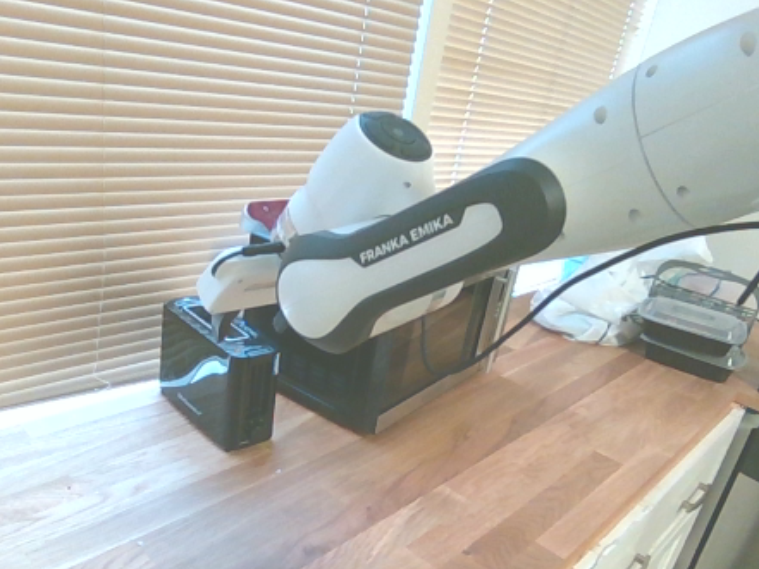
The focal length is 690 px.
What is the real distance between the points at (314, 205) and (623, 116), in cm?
29.4
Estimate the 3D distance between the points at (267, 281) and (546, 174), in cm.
35.0
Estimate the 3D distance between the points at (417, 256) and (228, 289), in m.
0.260
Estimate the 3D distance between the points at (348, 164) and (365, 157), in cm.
1.8
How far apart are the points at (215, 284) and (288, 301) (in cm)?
15.3
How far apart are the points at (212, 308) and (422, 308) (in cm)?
22.8
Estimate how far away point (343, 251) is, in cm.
51.3
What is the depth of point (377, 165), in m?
0.567
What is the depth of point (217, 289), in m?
0.677
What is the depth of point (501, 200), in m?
0.429
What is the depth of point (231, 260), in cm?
65.4
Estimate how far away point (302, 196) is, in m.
0.643
